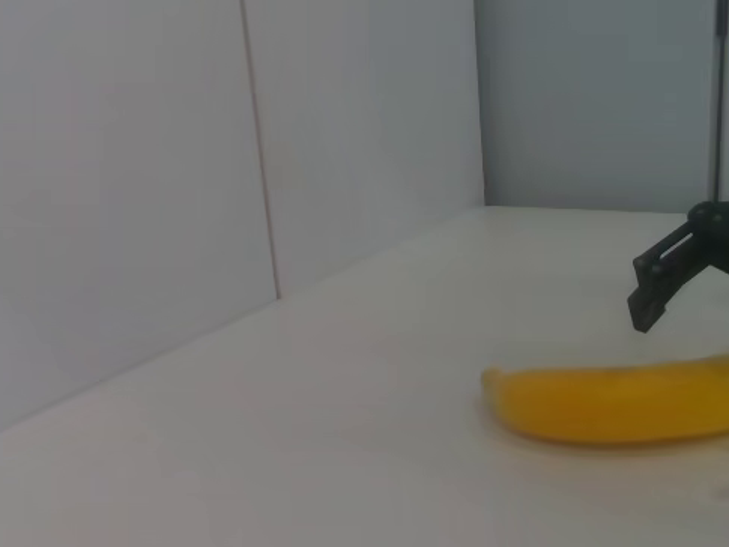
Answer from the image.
[INFO] nearer to lens (the spot at pixel x=381, y=541 / the spot at pixel x=148, y=71): The spot at pixel x=381, y=541
[INFO] nearer to lens (the spot at pixel x=567, y=526 / the spot at pixel x=362, y=355): The spot at pixel x=567, y=526
[INFO] nearer to lens (the spot at pixel x=550, y=266 / the spot at pixel x=611, y=346): The spot at pixel x=611, y=346
[INFO] camera-to-spot at pixel x=427, y=329 distance: 0.622 meters
[INFO] direct distance the spot at pixel x=362, y=355–the spot at pixel x=148, y=71: 0.224 meters
